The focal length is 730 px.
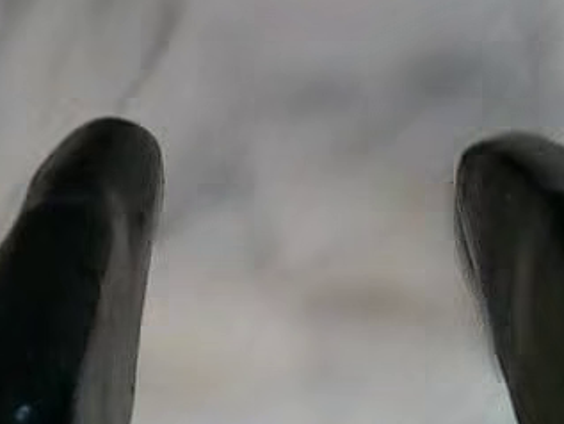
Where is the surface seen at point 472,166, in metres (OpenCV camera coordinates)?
(0.026, -0.006, 0.100)

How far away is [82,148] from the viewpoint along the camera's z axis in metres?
0.087

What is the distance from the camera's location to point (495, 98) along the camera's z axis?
2.043 feet

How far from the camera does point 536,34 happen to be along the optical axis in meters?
0.602

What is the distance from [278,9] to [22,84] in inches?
10.91

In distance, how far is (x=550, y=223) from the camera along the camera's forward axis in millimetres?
76

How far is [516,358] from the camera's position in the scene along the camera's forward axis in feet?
0.285

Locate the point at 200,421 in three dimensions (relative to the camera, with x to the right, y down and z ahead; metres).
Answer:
(-0.083, 0.210, 0.761)

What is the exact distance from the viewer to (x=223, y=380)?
0.744 m

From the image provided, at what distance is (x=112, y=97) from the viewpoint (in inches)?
28.47

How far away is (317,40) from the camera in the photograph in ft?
2.235

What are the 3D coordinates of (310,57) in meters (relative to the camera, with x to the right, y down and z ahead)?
(0.028, -0.148, 0.683)

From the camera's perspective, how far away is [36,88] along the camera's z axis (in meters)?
0.731
